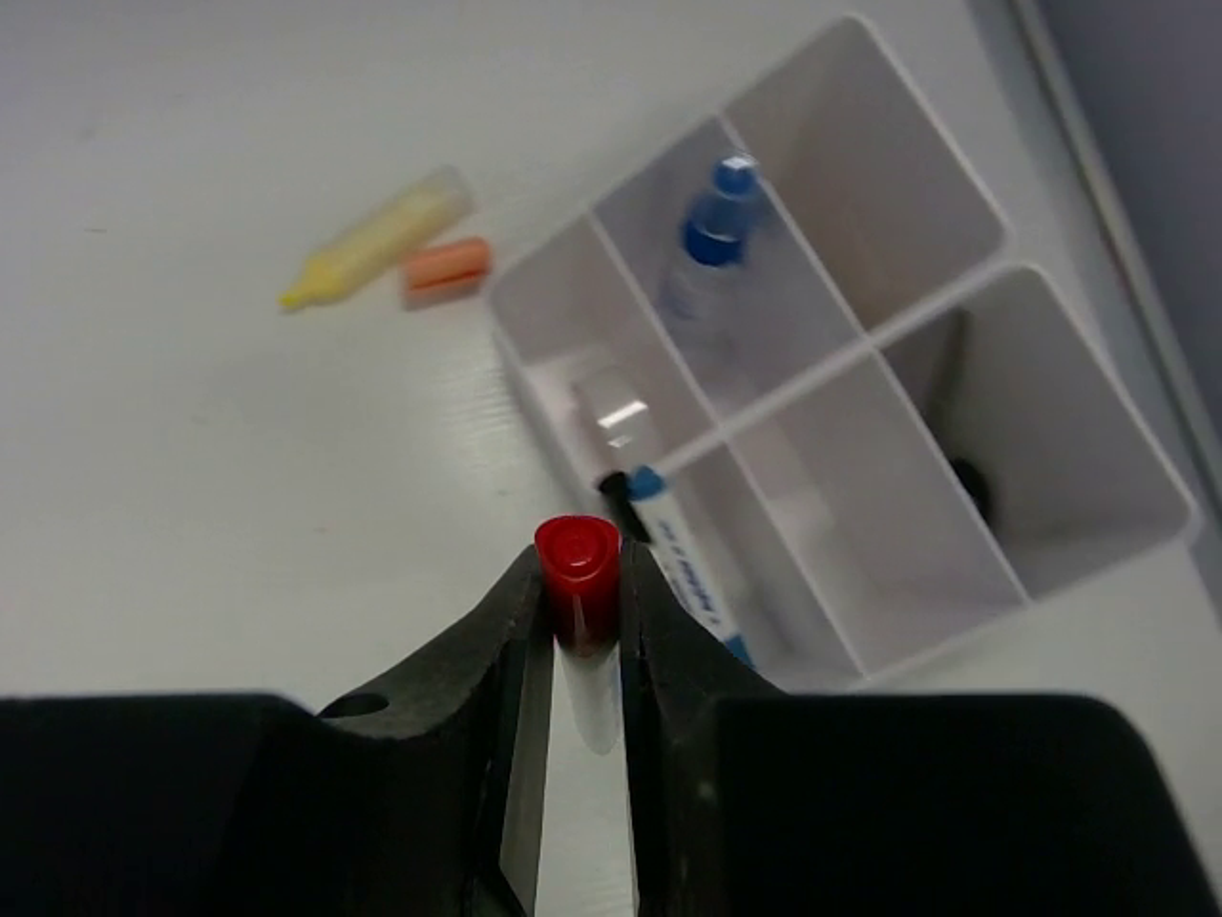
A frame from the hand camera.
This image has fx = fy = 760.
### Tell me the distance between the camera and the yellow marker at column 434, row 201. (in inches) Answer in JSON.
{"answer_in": 14}

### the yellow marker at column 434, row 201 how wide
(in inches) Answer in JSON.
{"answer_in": 1}

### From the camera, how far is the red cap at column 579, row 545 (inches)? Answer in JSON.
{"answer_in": 5}

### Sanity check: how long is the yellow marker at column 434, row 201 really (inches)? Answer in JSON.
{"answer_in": 4}

